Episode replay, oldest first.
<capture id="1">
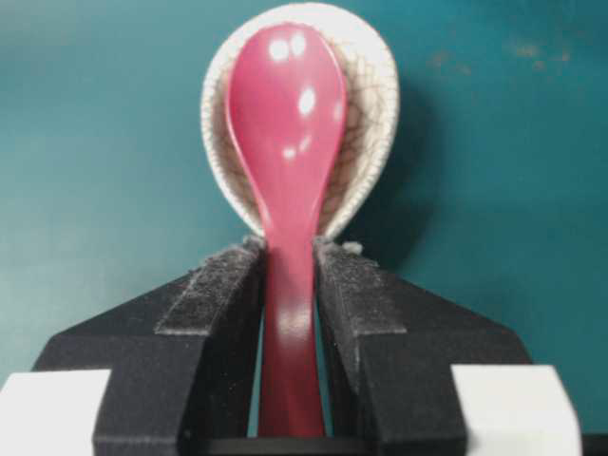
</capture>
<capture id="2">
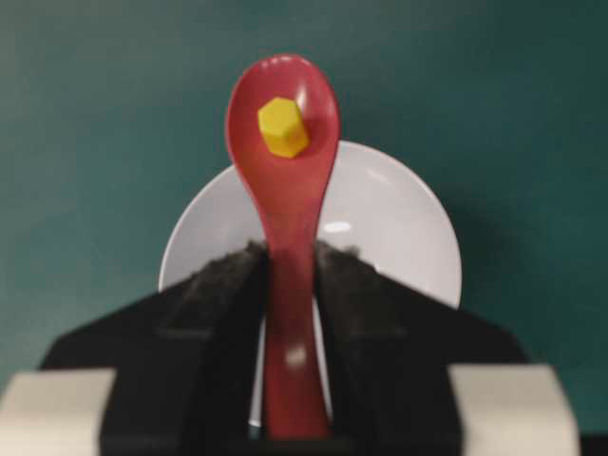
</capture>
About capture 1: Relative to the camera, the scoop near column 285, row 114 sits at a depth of 19.2 cm.
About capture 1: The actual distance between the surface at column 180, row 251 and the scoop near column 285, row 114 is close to 5.8 cm.
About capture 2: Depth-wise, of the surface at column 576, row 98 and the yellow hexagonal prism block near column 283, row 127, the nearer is the yellow hexagonal prism block near column 283, row 127.
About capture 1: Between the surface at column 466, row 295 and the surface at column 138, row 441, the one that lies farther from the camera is the surface at column 466, row 295.
